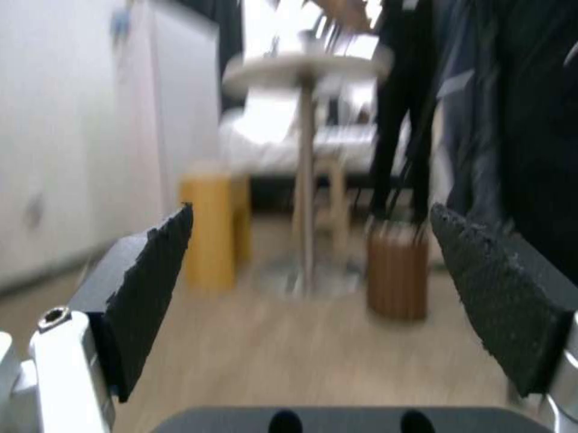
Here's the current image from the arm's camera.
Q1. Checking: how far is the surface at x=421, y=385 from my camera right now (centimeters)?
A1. 69

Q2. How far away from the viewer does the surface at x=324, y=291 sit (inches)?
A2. 45

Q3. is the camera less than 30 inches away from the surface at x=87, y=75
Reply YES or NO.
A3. NO

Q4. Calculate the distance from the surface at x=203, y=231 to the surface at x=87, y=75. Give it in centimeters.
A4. 95

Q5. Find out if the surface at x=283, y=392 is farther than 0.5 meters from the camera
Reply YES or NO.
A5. YES

